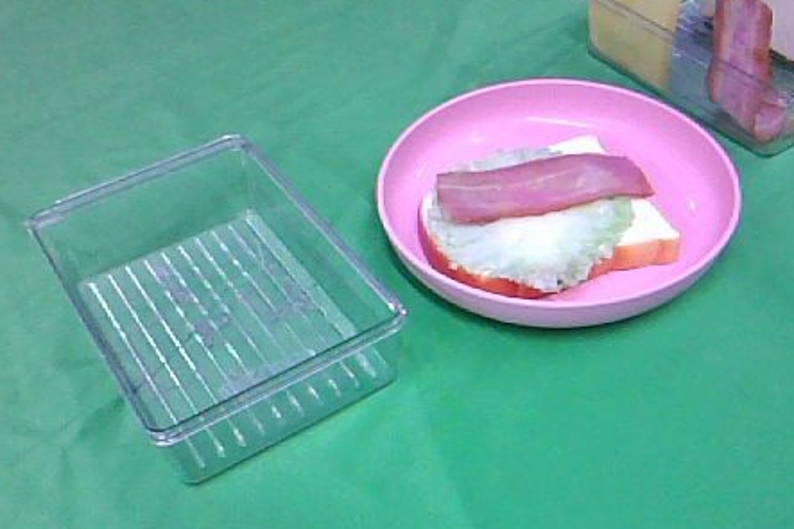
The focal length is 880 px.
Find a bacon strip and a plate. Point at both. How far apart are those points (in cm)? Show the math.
Bacon strip: pixel (556, 183), depth ≈ 51.8 cm
Plate: pixel (517, 113), depth ≈ 58.6 cm
Difference in the image plane ≈ 6.3 cm
Depth difference = 58.6 - 51.8 = 6.8 cm
Total distance = √(difference in the image plane² + depth difference²) = √(6.3² + 6.8²) = 9.3 cm
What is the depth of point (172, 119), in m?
0.631
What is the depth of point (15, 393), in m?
0.470
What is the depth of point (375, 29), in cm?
70.4
